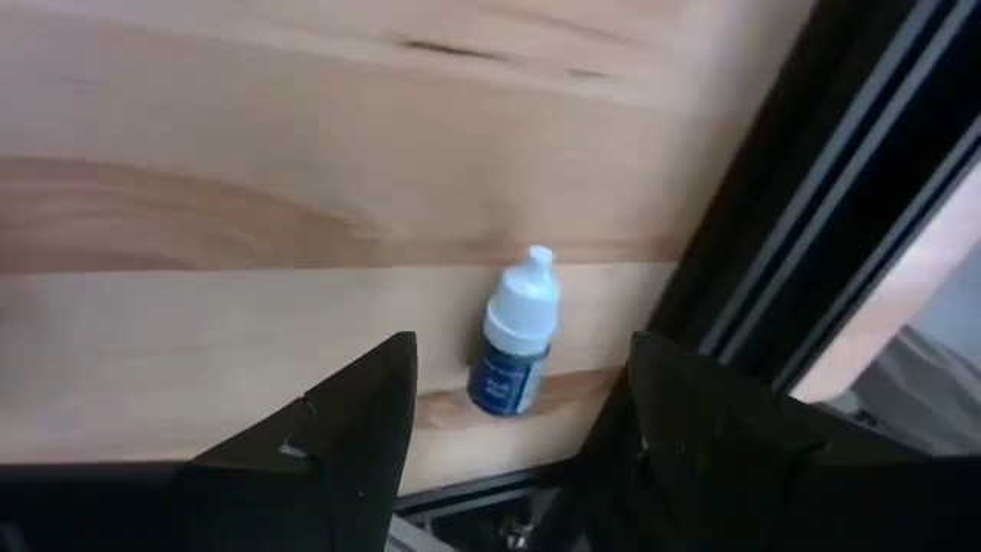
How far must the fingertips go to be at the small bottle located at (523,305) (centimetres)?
1.6 centimetres

